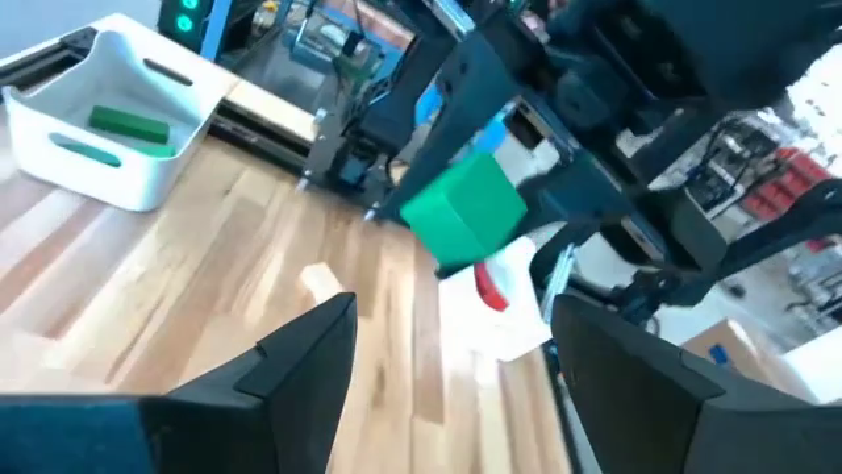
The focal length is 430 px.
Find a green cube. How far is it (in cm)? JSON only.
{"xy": [463, 215], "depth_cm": 15.3}
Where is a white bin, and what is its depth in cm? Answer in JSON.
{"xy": [126, 79], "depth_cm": 52.6}
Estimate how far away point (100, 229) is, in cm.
40.6
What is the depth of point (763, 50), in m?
0.12
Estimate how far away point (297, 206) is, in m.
0.58
